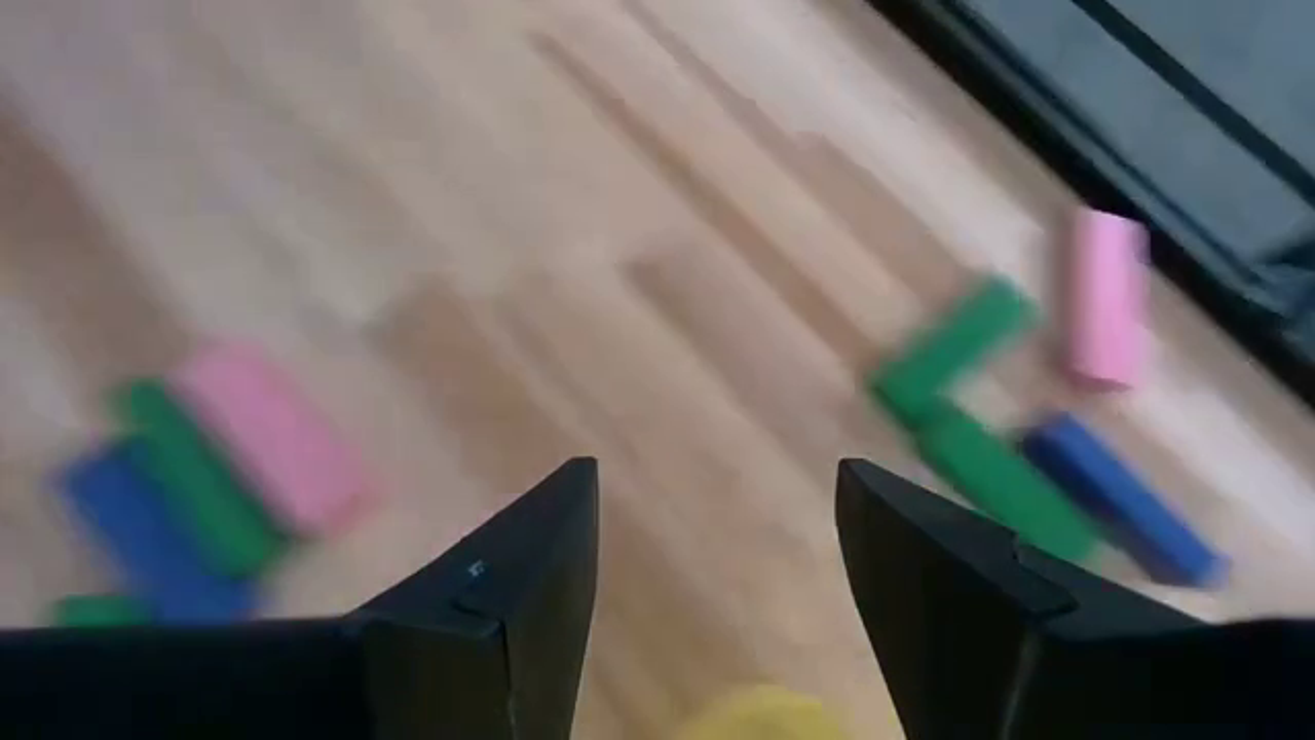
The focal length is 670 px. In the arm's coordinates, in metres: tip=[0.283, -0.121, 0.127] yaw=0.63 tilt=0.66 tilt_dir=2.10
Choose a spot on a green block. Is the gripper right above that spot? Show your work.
Green block: pixel (212, 502)
Going straight down, the gripper lands at: (670, 536)
Offset right in the picture ≈ -0.149 m
Offset up in the picture ≈ 0.007 m
Picture right, in the arm's axes = (cos(yaw), sin(yaw)) = (cos(0.63), sin(0.63)) = (0.808, 0.589)
Picture up, in the arm's axes = (-sin(yaw), cos(yaw)) = (-0.589, 0.808)
Move = offset right × picture right + offset up × picture up = -0.149 × (0.808, 0.589) + 0.007 × (-0.589, 0.808) = (-0.125, -0.082) m
Target = tip + move = (0.283, -0.121) + (-0.125, -0.082) = (0.158, -0.203) m
Distance to move = √((-0.125)² + (-0.082)²) = 0.149 m
Lined up (within 0.02 m)? 0.149 ≥ 0.02, so no
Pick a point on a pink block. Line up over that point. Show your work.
Pink block: pixel (284, 445)
Going straight down, the gripper lands at: (670, 536)
Offset right in the picture ≈ -0.136 m
Offset up in the picture ≈ 0.029 m
Picture right, in the arm's axes = (cos(yaw), sin(yaw)) = (cos(0.63), sin(0.63)) = (0.808, 0.589)
Picture up, in the arm's axes = (-sin(yaw), cos(yaw)) = (-0.589, 0.808)
Move = offset right × picture right + offset up × picture up = -0.136 × (0.808, 0.589) + 0.029 × (-0.589, 0.808) = (-0.127, -0.057) m
Target = tip + move = (0.283, -0.121) + (-0.127, -0.057) = (0.156, -0.178) m
Distance to move = √((-0.127)² + (-0.057)²) = 0.139 m
Lined up before moving (within 0.02 m)? 0.139 ≥ 0.02, so no
